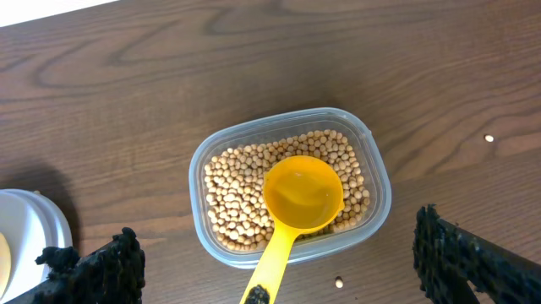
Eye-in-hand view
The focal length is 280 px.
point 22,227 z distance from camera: 256 millimetres.
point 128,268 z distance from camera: 89 millimetres.
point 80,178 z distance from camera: 312 millimetres.
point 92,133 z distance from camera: 331 millimetres.
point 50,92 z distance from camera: 353 millimetres.
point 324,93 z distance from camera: 334 millimetres.
